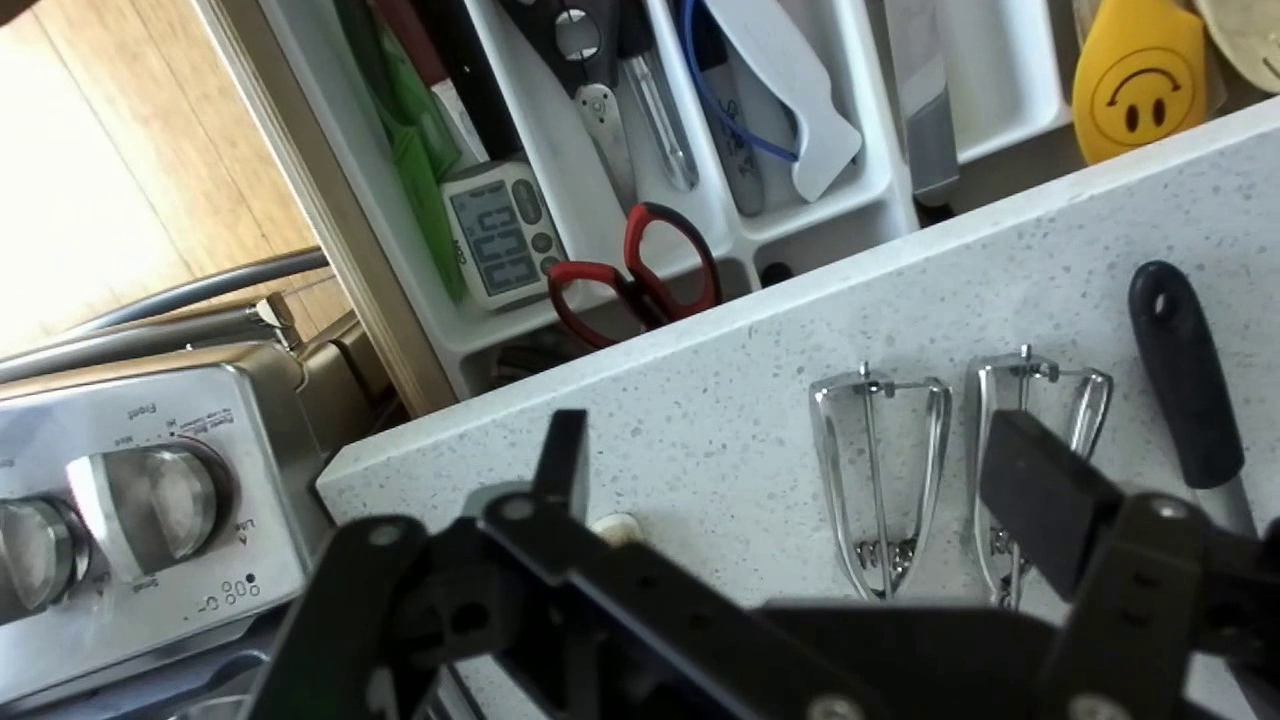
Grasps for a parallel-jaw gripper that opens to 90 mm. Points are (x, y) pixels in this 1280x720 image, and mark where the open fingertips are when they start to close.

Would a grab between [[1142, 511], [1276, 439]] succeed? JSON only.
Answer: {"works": false, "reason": "off_balance"}

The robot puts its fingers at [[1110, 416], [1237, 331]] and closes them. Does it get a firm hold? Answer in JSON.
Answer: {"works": true}

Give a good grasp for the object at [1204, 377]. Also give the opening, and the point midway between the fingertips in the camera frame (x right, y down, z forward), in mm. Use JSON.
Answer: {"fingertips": [[1121, 395], [1223, 344]], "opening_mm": 47, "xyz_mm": [236, 4, 328]}

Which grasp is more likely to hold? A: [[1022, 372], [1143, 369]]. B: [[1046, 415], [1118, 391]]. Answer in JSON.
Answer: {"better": "B", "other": "blocked"}

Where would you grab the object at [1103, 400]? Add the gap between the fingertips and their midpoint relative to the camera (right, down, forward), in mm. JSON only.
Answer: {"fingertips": [[1050, 403], [1118, 392]], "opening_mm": 31, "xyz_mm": [198, 16, 332]}

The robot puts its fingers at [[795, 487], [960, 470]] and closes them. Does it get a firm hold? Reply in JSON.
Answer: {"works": true}

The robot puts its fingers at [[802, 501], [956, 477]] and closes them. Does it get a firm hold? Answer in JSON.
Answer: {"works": true}

